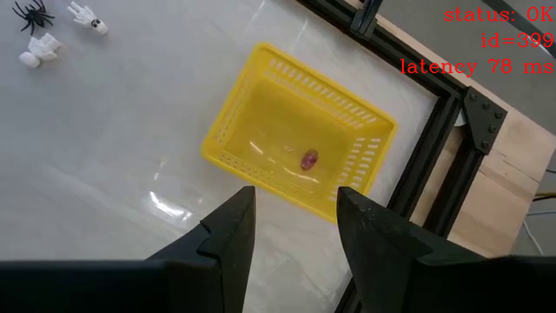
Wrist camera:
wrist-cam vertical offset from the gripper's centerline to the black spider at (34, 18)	84 mm up.
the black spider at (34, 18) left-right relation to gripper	Left.
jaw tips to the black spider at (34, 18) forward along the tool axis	192 mm.
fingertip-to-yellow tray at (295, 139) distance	200 mm.
